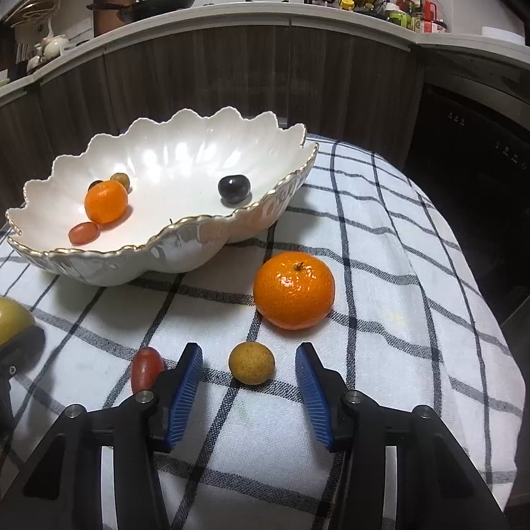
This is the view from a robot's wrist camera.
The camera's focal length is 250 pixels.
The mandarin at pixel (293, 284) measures 1.7 inches across.
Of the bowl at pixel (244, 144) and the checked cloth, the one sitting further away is the bowl.
